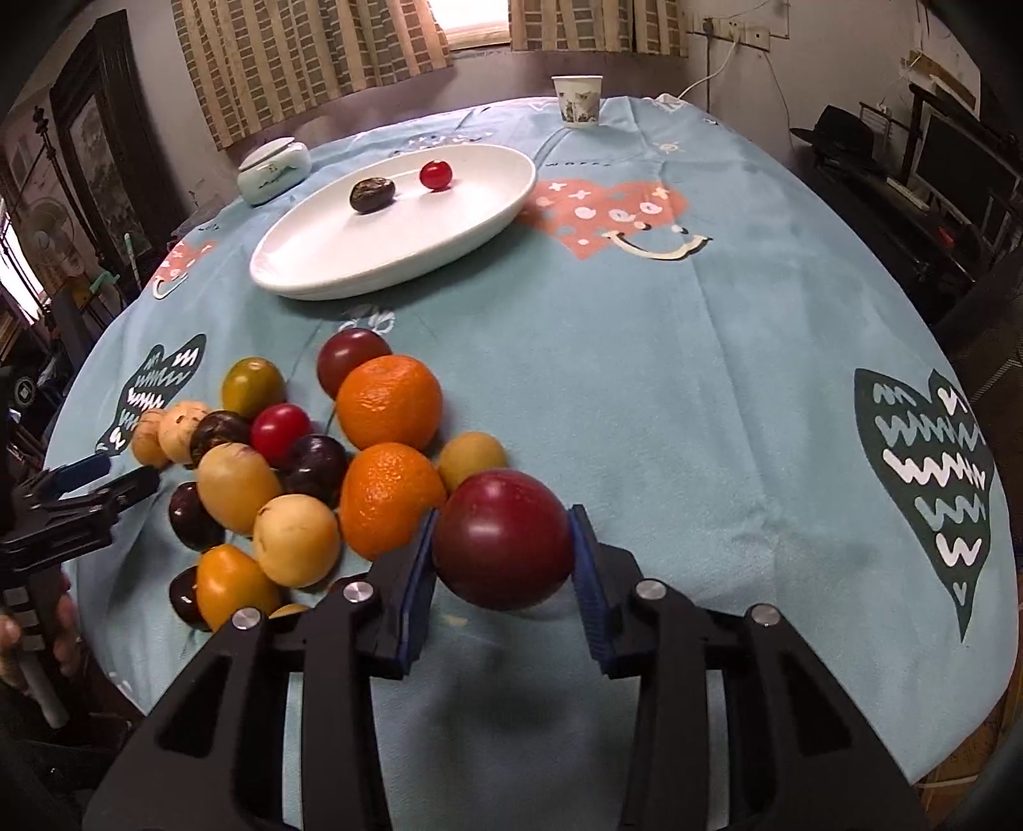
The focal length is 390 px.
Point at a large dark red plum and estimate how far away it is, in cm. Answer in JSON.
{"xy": [504, 539], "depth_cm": 9.0}
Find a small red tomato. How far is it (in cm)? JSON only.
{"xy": [437, 174], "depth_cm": 31.4}
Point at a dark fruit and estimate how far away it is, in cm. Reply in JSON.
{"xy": [371, 194], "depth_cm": 31.4}
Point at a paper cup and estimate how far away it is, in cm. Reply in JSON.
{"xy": [577, 101], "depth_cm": 40.6}
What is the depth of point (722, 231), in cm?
24.1
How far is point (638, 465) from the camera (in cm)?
15.3
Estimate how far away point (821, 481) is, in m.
0.128
